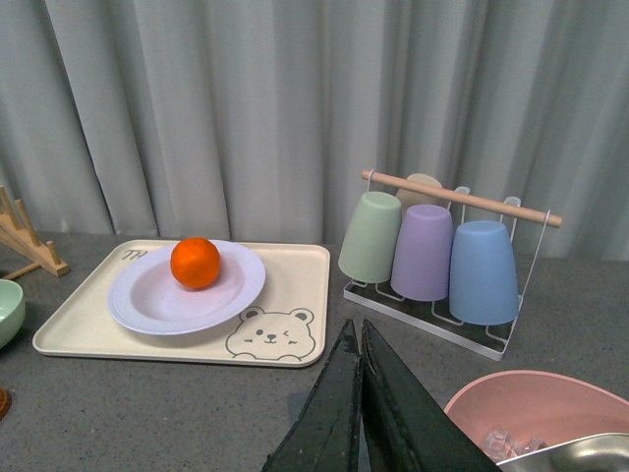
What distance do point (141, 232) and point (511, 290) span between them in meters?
0.644

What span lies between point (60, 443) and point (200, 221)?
0.411m

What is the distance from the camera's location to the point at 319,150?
26.00 inches

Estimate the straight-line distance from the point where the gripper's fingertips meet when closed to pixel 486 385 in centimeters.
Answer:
29.8

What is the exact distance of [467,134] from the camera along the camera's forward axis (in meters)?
0.662

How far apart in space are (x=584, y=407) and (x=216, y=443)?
0.345 meters

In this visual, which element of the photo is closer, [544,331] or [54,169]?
[544,331]

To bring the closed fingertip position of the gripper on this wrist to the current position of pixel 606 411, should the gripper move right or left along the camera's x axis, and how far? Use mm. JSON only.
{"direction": "right", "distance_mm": 242}

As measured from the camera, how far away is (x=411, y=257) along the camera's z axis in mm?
484

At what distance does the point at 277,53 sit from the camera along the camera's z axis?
55.9 cm

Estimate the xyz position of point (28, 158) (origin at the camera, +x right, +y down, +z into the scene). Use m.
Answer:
(-0.517, -0.148, 0.698)

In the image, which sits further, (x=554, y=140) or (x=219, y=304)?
(x=554, y=140)

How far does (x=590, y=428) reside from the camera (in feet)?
1.120

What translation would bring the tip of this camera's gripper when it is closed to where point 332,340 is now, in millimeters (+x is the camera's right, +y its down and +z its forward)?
(15, 110, 420)

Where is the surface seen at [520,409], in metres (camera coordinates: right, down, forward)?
(0.189, 0.155, 0.357)

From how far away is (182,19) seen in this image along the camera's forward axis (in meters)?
0.547

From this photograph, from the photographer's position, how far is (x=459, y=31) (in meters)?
0.552

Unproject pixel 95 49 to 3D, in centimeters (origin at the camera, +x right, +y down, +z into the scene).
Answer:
(-32.6, -28.4, 57.6)

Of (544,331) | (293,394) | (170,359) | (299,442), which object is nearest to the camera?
(299,442)

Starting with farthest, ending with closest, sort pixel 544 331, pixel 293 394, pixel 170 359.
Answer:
pixel 544 331
pixel 170 359
pixel 293 394

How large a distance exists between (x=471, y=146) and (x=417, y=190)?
21.6 centimetres

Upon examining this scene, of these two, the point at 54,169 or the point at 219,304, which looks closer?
the point at 219,304

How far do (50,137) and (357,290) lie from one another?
22.60 inches

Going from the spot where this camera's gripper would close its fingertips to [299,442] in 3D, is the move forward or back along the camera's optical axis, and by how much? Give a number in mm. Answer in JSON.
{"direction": "back", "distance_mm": 38}

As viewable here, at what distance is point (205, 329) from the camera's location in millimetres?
535

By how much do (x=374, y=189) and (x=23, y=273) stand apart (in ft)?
1.976

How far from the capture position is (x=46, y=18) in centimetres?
57.8
